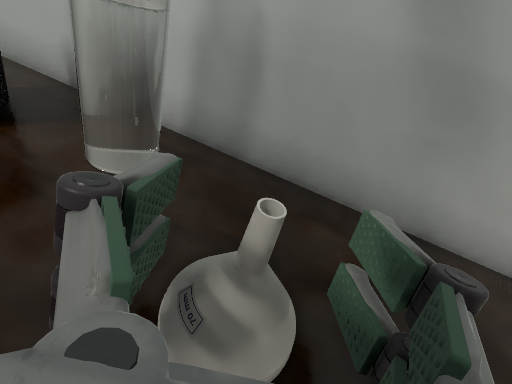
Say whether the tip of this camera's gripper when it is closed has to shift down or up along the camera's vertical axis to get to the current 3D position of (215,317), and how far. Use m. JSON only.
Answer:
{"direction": "down", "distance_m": 0.030}

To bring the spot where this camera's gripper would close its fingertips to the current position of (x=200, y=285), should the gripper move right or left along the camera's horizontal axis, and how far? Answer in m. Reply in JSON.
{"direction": "left", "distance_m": 0.027}

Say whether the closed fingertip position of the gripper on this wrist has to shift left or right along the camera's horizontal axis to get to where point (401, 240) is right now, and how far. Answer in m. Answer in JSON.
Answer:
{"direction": "right", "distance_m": 0.052}

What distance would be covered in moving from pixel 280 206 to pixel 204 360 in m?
0.072

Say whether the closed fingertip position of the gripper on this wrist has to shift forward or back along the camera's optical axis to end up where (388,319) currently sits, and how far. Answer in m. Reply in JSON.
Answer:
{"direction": "back", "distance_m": 0.019}

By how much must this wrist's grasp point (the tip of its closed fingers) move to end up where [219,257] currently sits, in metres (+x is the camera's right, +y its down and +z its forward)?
(-0.020, 0.009, 0.009)

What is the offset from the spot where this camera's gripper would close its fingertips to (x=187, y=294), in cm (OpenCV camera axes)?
(-3.4, 2.4, 0.2)

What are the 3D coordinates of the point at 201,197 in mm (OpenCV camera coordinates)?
(-43, 4, 221)

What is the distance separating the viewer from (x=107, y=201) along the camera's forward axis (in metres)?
0.071

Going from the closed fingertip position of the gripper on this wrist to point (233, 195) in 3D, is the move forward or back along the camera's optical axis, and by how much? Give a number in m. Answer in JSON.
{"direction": "forward", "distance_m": 0.107}

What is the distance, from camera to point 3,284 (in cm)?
13.3

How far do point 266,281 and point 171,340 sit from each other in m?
0.049

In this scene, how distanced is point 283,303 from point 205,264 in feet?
0.138

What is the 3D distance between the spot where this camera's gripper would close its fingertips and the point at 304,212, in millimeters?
121

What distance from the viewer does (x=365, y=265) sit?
11.9 cm

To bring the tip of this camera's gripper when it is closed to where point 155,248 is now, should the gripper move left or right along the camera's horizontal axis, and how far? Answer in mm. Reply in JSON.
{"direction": "left", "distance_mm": 45}

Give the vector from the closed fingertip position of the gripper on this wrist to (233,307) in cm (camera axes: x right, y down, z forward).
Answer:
(-1.2, 2.6, -1.0)

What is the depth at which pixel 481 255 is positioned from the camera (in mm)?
250

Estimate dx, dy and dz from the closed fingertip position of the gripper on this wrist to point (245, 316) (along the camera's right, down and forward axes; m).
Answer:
(-0.007, 0.030, -0.009)

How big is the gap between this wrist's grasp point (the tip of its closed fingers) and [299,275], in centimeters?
7.2
